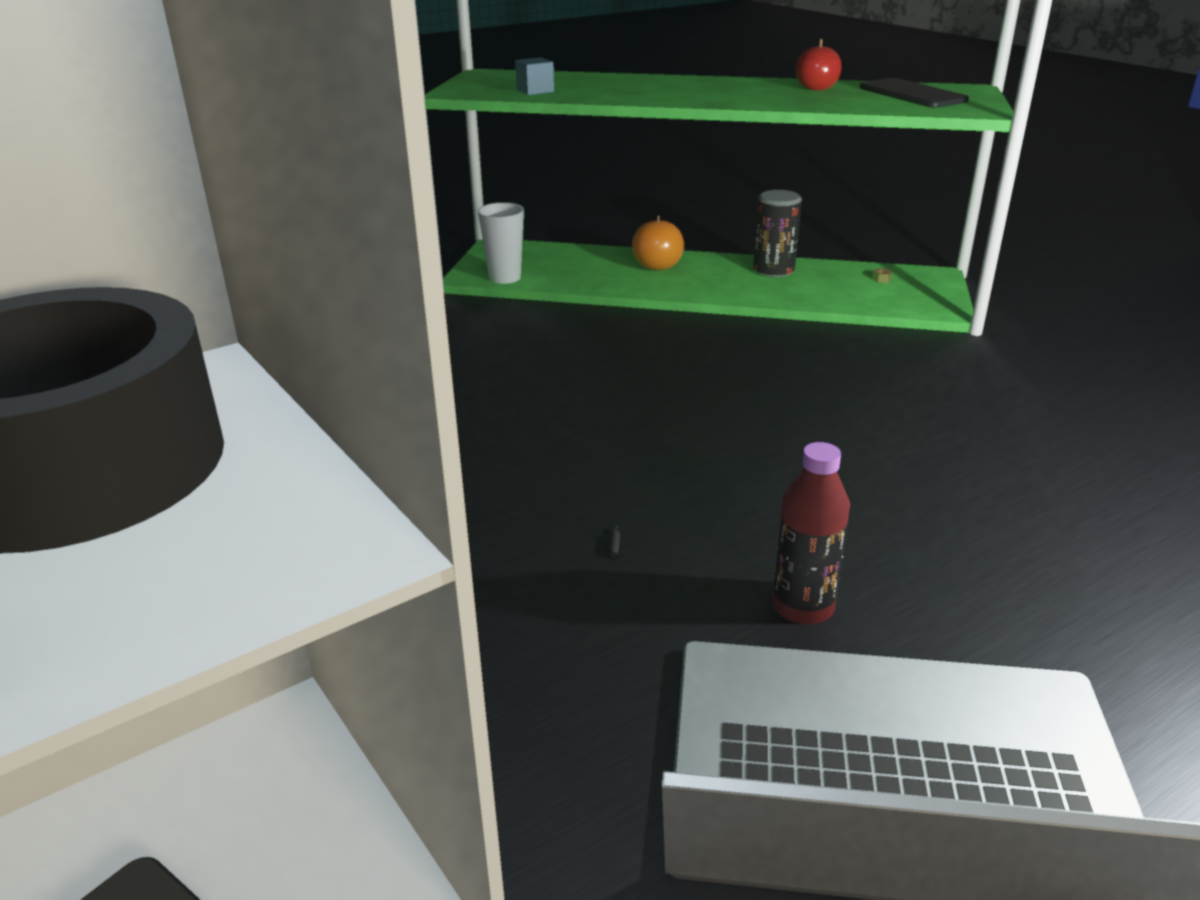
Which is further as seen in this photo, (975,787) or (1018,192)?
(1018,192)

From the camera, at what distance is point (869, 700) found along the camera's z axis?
0.794m

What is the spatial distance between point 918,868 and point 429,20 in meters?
3.662

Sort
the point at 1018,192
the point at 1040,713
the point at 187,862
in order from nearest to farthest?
the point at 187,862 < the point at 1040,713 < the point at 1018,192

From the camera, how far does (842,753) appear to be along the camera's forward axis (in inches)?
29.43

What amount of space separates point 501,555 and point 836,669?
34.3 cm

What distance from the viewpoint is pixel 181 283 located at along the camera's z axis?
415mm

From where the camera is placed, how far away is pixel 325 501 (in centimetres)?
33.4

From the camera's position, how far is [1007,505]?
104.4 cm

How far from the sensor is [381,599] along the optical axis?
0.958ft

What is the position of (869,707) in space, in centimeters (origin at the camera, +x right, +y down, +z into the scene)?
(21.5, 20.5, 78.8)

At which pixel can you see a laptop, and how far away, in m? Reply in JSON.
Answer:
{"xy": [907, 752], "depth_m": 0.748}

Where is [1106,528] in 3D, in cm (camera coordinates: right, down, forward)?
(51.6, 8.0, 100.8)

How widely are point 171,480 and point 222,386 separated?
8.5 centimetres

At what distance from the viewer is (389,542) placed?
0.314 metres

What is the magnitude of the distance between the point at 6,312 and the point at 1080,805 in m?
0.723

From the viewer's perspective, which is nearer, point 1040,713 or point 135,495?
point 135,495

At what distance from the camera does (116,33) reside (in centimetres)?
36.3
